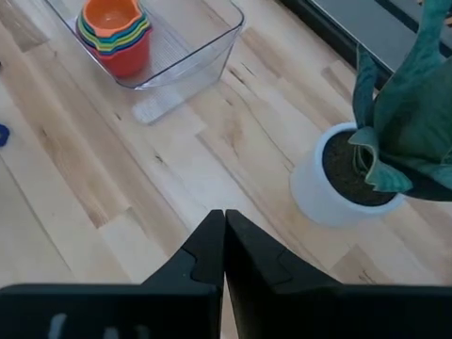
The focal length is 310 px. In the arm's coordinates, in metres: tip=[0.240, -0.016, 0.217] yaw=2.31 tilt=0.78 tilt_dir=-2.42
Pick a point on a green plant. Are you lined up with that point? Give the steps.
Green plant: at (422, 140)
Going straight down, the gripper lands at: (203, 277)
Gap right in the image ≈ 0.142 m
Gap up in the image ≈ 0.075 m
Image right, in the arm's axes = (cos(yaw), sin(yaw)) = (cos(2.31), sin(2.31)) = (-0.674, 0.739)
Image up, in the arm's axes = (-sin(yaw), cos(yaw)) = (-0.739, -0.674)
Move = gap right × image right + gap up × image up = 0.142 × (-0.674, 0.739) + 0.075 × (-0.739, -0.674) = (-0.151, 0.054) m
Goal = tip + move = (0.240, -0.016) + (-0.151, 0.054) = (0.089, 0.038) m
Distance to move = √((-0.151)² + 0.054²) = 0.160 m
Lined up (within 0.02 m)? 0.160 ≥ 0.02, so no
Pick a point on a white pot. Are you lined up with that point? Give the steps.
White pot: at (330, 210)
Going straight down, the gripper lands at: (203, 277)
Gap right in the image ≈ 0.127 m
Gap up in the image ≈ 0.062 m
Image right, in the arm's axes = (cos(yaw), sin(yaw)) = (cos(2.31), sin(2.31)) = (-0.674, 0.739)
Image up, in the arm's axes = (-sin(yaw), cos(yaw)) = (-0.739, -0.674)
Move = gap right × image right + gap up × image up = 0.127 × (-0.674, 0.739) + 0.062 × (-0.739, -0.674) = (-0.131, 0.052) m
Goal = tip + move = (0.240, -0.016) + (-0.131, 0.052) = (0.109, 0.036) m
Distance to move = √((-0.131)² + 0.052²) = 0.141 m
Lined up (within 0.02 m)? 0.141 ≥ 0.02, so no
